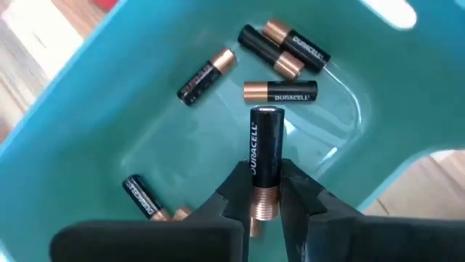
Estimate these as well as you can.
Question: Were the photo printed and hung upside down on a wall, which of the dark battery near (273, 91) or the copper-topped battery near (291, 41) would be seen nearer the ceiling?
Answer: The dark battery.

Question: To put the teal bin near (109, 127) at the image centre by sliding the object itself, should it move left or right?
Answer: Right.

